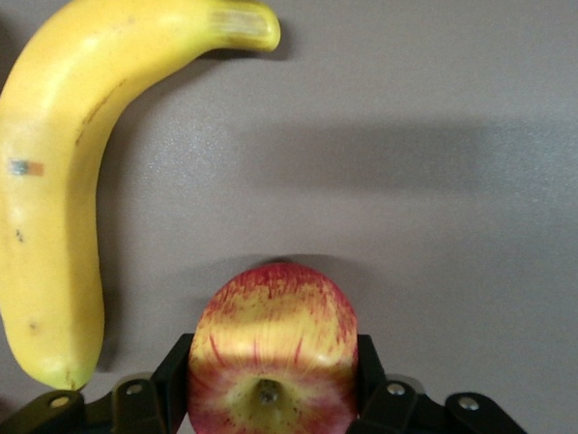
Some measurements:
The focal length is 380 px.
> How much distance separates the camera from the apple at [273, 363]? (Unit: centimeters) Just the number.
12.1
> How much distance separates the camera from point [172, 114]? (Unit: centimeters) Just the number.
17.2
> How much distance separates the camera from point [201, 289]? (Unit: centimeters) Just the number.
18.5
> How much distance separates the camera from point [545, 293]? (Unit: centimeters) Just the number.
17.5
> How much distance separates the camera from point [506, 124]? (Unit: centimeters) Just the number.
16.4
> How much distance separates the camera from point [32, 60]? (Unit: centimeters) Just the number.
13.6
